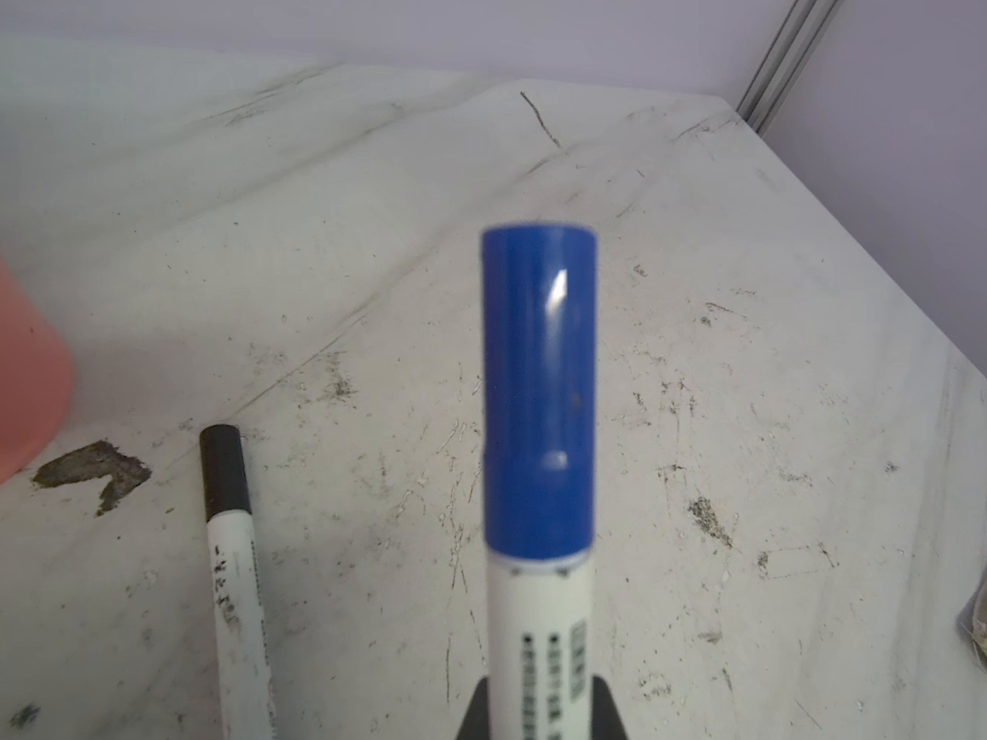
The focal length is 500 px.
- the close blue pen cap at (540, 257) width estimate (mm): 12
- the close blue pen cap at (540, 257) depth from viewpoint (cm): 5.1
